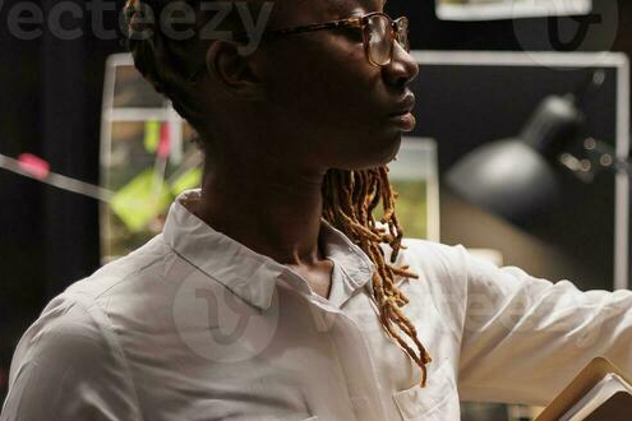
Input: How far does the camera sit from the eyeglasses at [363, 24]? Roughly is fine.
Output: 82 inches
